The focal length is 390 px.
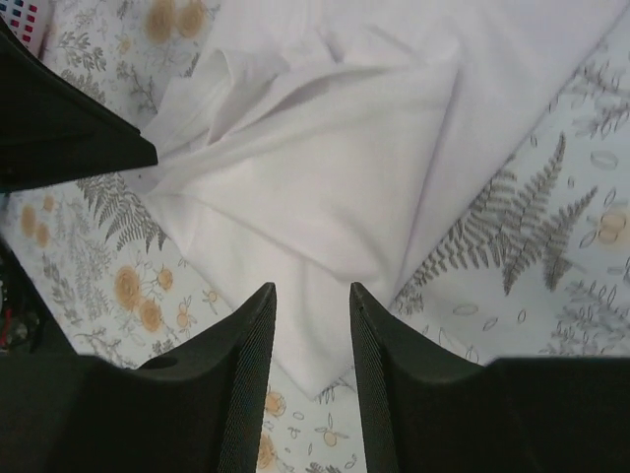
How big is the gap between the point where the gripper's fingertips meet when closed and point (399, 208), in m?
0.085

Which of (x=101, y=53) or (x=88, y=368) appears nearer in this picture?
(x=88, y=368)

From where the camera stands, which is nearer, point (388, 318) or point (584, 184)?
point (388, 318)

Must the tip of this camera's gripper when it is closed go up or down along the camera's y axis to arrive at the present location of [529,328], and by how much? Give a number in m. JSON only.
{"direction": "down", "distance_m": 0.023}

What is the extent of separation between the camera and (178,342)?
31.8cm

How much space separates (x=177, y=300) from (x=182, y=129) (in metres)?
0.136

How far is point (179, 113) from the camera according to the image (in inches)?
11.42

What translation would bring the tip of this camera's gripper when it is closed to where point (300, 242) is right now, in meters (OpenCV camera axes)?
(-0.008, -0.018, 0.091)

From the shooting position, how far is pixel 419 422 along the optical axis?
0.172 feet

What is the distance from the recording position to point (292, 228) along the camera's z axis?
243mm

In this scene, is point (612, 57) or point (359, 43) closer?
point (612, 57)

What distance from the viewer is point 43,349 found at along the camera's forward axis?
450 mm

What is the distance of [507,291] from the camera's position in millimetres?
188

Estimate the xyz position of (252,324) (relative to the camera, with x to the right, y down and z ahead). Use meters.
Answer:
(-0.016, 0.021, 0.099)

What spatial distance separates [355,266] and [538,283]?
9.3 centimetres

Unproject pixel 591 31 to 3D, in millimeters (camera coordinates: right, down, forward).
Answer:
(122, -93, 169)

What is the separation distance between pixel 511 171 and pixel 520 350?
87 mm

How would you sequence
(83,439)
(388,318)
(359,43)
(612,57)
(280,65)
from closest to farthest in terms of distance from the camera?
(83,439), (388,318), (612,57), (359,43), (280,65)

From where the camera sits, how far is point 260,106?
0.251 m

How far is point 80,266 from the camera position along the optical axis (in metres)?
0.400

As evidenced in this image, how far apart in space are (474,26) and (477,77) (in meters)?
0.026

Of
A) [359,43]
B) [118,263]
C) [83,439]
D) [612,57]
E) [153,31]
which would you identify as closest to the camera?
[83,439]

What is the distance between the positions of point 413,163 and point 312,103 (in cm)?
7.4

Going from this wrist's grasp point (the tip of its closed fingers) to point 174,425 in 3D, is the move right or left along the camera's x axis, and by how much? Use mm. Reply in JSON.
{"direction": "left", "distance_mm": 18}

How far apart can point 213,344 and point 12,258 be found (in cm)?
54.8

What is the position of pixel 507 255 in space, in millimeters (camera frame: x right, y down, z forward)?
(94, 7, 188)

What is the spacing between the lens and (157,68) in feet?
1.083
